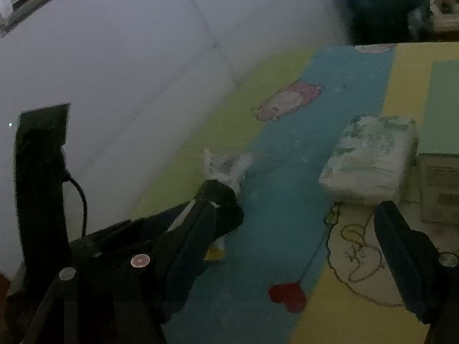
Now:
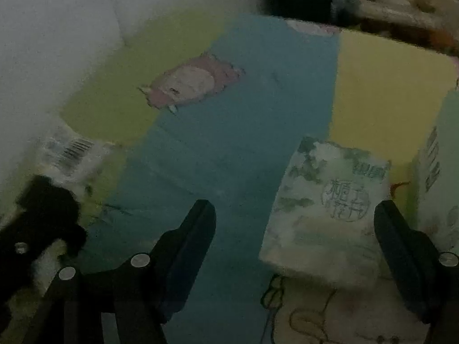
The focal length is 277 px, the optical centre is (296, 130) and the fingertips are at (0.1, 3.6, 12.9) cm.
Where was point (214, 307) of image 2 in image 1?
[289, 225]
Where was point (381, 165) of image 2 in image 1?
[405, 122]
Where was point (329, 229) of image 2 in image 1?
[364, 161]
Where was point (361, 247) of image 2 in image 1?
[384, 169]
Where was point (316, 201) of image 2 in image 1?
[357, 148]
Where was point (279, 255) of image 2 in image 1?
[331, 180]
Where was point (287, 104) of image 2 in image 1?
[353, 102]
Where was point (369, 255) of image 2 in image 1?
[390, 174]
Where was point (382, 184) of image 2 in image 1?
[405, 133]
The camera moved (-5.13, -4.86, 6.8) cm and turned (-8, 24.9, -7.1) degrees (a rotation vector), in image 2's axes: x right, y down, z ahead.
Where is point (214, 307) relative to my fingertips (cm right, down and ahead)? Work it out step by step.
Match in image 1: (289, 225)
Lens distortion: too large to triangulate
Depth by eye ≈ 10.9 cm
Right of the camera ≈ -4.0 cm
Down from the camera ≈ 8.5 cm
From the fingertips = (right, down, depth) - fingertips = (-4.0, 8.5, 10.9) - (0.1, 3.6, 12.9) = (-4.1, 4.9, -2.0) cm
Between the fingers? no
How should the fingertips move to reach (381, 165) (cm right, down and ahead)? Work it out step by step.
Match in image 1: (405, 122)
Lens distortion: small
Without the rotation = (405, 122) rotated by (8, -24.9, 7.1) degrees = (283, 90)
Shift in x = 283 - 381 = -98 px
Pixels from centre = 283 - 296 = -13 px
Depth = (focal length * move right - pixels from centre * move ahead) / shift = (277 * (-5.13) - (-13) * 6.8) / (-98) = (-1421.01 - (-88.4)) / (-98) = -1332.61 / (-98) = 13.6 cm
Right of the camera ≈ 4.3 cm
Down from the camera ≈ 1.8 cm
From the fingertips = (right, down, depth) - fingertips = (4.3, 1.8, 13.6) - (0.1, 3.6, 12.9) = (4.2, -1.8, 0.7) cm
Between the fingers? maybe
